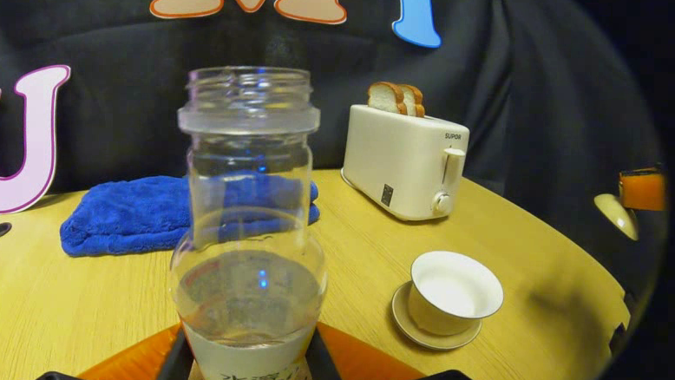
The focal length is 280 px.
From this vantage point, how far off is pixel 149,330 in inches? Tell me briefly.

It's about 5.7 inches away.

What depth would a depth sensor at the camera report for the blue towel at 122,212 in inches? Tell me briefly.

That's 9.8 inches.

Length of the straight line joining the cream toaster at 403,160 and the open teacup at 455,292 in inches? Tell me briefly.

Approximately 8.5 inches.

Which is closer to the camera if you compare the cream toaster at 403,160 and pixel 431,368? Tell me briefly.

Pixel 431,368 is nearer.

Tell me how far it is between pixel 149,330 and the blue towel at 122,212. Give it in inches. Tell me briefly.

Approximately 7.1 inches.

